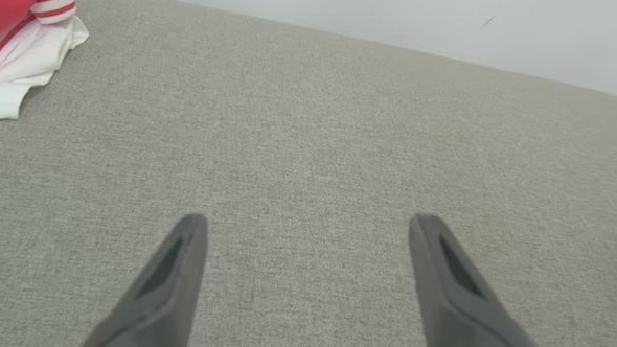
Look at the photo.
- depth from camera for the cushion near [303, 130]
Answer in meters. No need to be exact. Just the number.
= 0.32
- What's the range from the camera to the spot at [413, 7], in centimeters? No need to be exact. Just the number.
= 64
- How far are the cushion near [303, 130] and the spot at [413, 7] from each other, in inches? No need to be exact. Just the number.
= 15
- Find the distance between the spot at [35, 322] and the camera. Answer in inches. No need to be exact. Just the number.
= 8
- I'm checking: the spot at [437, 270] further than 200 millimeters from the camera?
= No
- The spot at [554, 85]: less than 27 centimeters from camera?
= No
